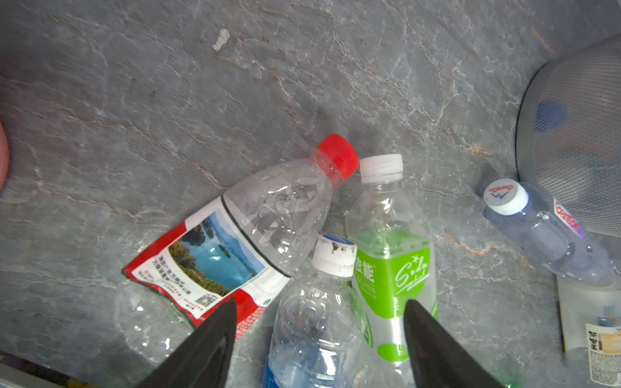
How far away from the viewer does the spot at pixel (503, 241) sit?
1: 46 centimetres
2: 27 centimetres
2
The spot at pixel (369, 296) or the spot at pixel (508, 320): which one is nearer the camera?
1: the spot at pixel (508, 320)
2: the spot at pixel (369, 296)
2
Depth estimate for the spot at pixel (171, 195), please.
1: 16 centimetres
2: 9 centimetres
1
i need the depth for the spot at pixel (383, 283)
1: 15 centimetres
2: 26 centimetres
1
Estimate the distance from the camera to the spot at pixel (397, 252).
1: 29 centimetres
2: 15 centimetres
2
